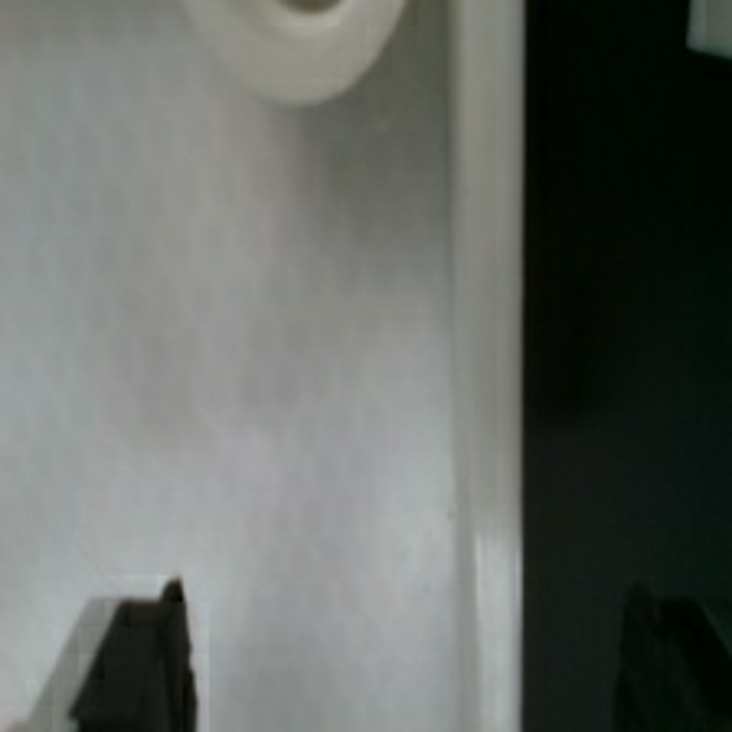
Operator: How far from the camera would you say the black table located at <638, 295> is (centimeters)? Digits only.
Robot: 10.2
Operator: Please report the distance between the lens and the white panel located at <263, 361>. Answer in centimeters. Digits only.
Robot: 11.0
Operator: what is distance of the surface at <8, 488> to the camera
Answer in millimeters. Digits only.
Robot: 118
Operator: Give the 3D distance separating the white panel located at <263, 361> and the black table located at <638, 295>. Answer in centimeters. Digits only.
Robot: 7.6
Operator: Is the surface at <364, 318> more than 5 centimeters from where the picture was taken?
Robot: yes
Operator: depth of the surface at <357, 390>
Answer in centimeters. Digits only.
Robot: 11.0
